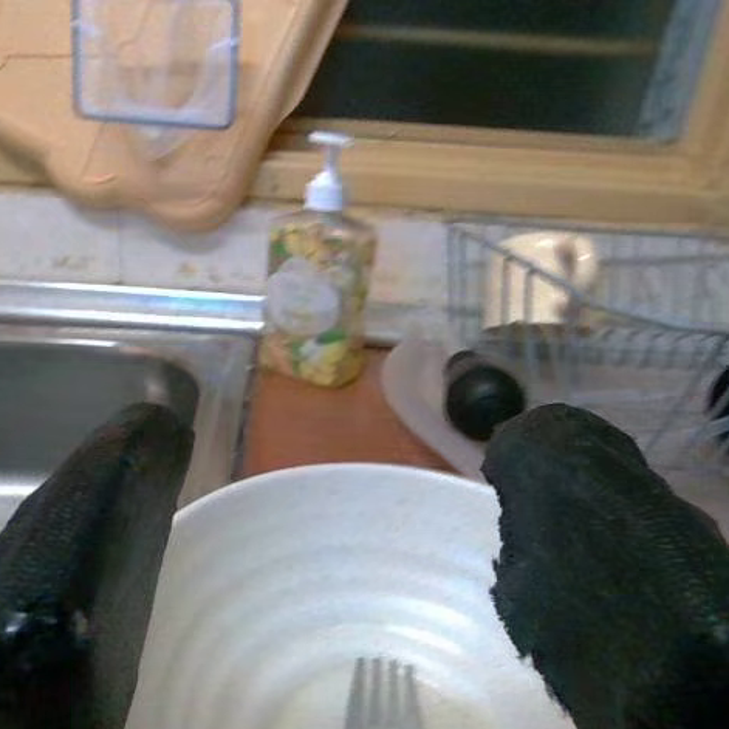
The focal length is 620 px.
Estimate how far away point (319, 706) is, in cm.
20.4
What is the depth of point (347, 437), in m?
0.407
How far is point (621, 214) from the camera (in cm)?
56.3
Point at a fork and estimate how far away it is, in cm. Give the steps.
Location: (384, 705)
Opposite edges: (349, 700), (418, 700)
Size in pixels = 418 − 349 = 69 px
Physical size ≈ 2.3 cm
Depth = focal length × physical size / size in pixels = 620 × 2.3 / 69 = 20.7 cm
